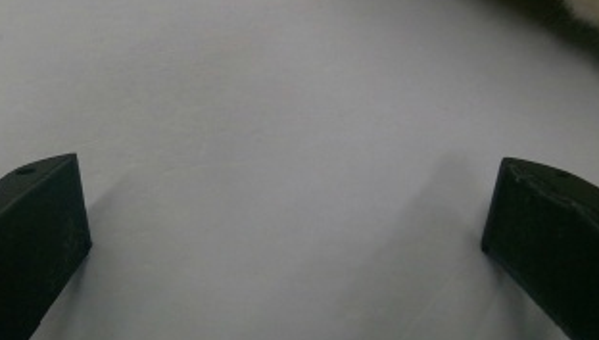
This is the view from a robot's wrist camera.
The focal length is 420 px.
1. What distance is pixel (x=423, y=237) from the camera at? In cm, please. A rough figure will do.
10 cm, roughly.
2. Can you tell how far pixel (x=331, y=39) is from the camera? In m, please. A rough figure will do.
About 0.13 m from the camera.
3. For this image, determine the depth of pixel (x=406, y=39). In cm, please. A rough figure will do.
13 cm from the camera.
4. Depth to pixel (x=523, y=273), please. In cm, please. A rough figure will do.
8 cm.
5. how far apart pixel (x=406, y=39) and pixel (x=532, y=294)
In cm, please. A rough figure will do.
roughly 8 cm
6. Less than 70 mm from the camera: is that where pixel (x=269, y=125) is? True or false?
False
